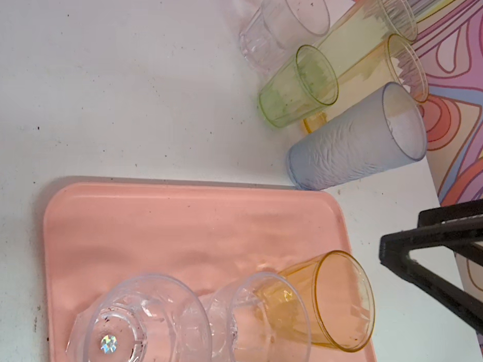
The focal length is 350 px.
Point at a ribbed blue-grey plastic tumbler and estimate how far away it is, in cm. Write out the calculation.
Location: (371, 138)
Edges: (344, 112), (365, 176)
Size in pixels = √((365 - 344)² + (176 - 112)²) = 67 px
Physical size ≈ 6.9 cm
Depth = focal length · physical size / size in pixels = 350 · 6.9 / 67 = 36.0 cm
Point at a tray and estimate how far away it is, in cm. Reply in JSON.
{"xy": [199, 234], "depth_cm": 35.2}
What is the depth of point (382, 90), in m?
0.355
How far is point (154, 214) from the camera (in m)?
0.330
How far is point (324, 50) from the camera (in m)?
0.491
